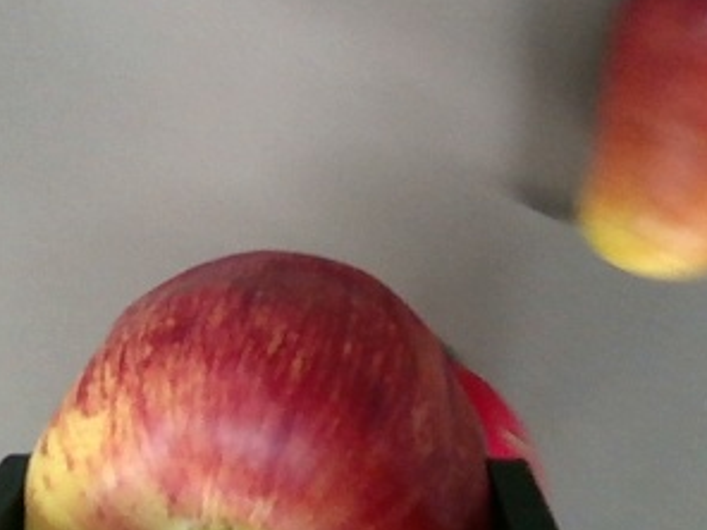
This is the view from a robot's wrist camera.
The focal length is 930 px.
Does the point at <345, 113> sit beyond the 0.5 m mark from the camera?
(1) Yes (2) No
(2) No
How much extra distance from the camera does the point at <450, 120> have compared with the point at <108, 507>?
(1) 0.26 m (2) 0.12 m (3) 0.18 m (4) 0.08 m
(3) 0.18 m
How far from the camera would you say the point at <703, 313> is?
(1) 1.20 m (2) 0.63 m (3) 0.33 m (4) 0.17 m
(3) 0.33 m
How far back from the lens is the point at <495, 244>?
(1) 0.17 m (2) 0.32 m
(2) 0.32 m
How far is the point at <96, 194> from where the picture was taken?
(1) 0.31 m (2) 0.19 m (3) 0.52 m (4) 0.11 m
(1) 0.31 m
